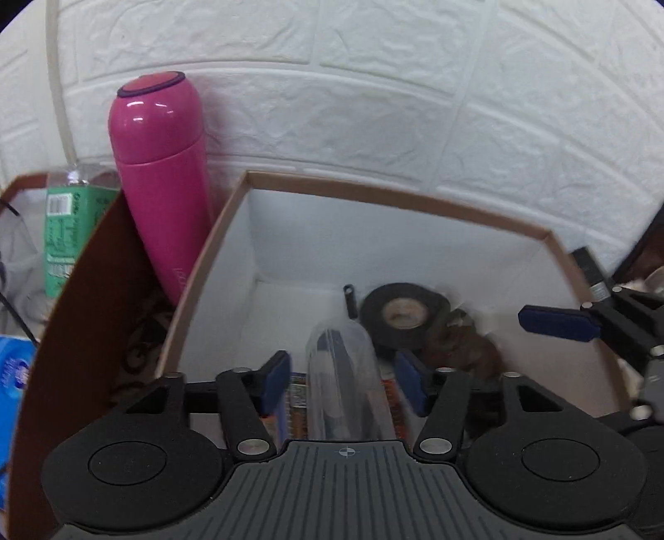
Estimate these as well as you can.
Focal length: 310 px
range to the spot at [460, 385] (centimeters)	9
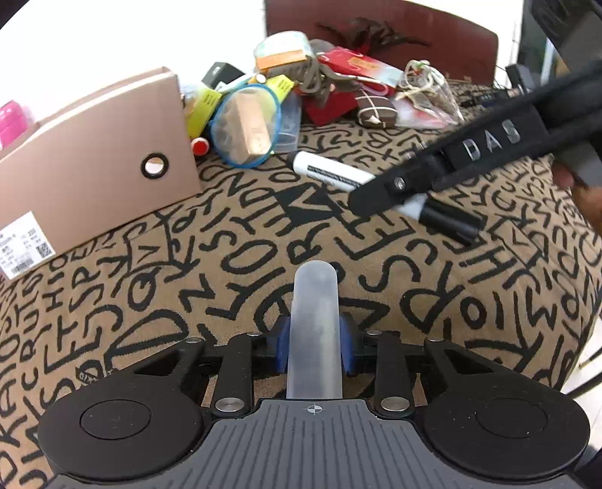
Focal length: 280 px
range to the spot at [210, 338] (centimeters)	15
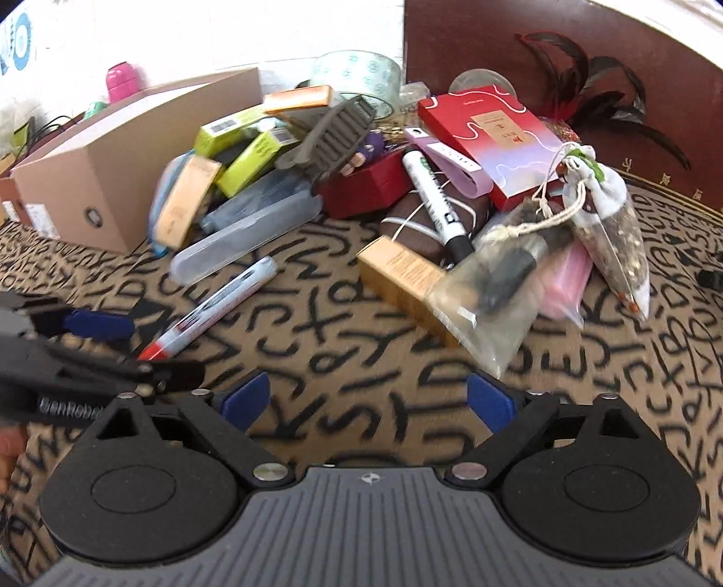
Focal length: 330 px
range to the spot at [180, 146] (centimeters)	30
